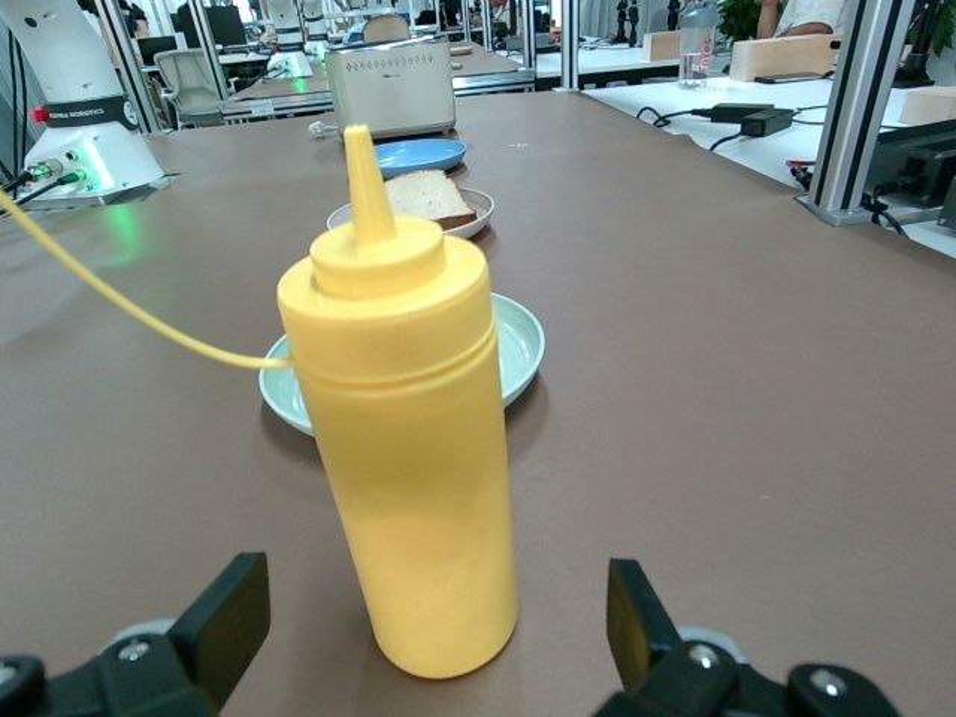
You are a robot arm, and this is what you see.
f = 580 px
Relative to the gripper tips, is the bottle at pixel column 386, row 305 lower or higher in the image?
The bottle at pixel column 386, row 305 is higher in the image.
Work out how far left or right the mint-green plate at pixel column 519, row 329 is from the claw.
I'd say 4.2 cm to the right.
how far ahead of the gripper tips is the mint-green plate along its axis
Around 28.0 cm forward.
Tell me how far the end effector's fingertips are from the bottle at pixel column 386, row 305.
Close to 7.7 cm.
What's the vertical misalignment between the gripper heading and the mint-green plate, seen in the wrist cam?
Move 5.2 cm up.
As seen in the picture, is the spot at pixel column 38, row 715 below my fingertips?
Yes.
